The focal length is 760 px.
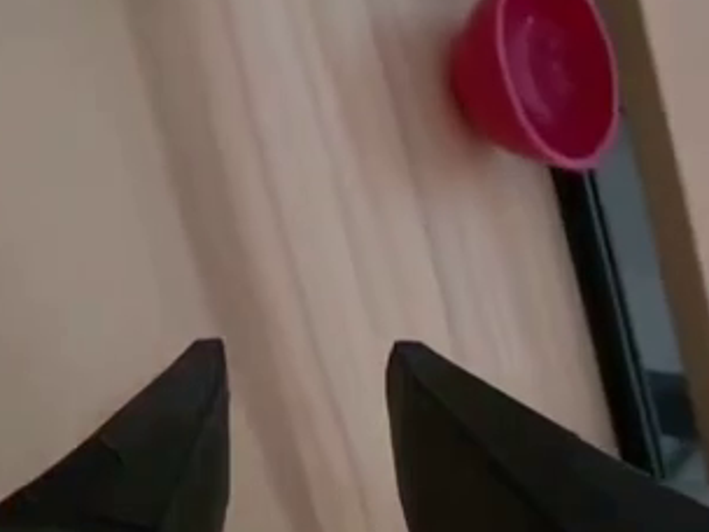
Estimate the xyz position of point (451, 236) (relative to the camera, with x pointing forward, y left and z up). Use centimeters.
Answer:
(41.4, -4.9, 1.6)

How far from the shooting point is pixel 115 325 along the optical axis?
10.56 inches

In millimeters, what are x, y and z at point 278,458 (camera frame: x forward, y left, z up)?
(316, 32, -79)

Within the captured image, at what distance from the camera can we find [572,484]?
6.9 centimetres

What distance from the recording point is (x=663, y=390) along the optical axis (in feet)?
1.755

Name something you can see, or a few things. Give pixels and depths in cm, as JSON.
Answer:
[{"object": "pink bowl", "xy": [542, 57], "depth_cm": 45.1}]

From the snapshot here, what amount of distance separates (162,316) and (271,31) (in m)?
0.142

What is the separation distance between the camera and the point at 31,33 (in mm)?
255

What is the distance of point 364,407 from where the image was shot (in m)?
0.355

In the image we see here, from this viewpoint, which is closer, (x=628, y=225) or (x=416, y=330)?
(x=416, y=330)

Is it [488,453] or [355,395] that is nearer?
[488,453]

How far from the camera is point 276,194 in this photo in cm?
33.0

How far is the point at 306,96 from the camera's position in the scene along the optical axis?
1.150 ft

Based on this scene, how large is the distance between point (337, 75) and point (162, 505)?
326mm

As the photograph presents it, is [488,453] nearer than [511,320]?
Yes

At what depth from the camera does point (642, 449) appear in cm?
51.2

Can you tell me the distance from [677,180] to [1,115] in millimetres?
450

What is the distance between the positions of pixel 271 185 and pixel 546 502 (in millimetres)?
274
